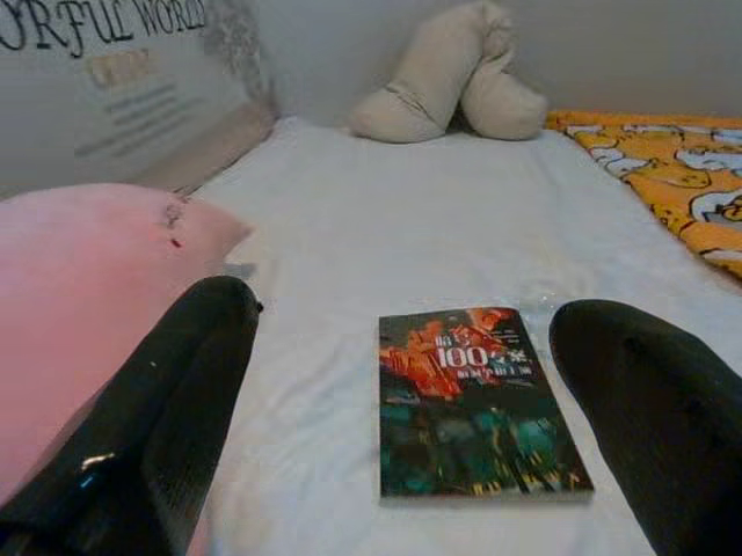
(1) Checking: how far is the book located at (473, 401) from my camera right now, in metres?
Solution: approx. 0.40 metres
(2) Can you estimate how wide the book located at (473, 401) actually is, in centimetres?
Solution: approx. 15 centimetres
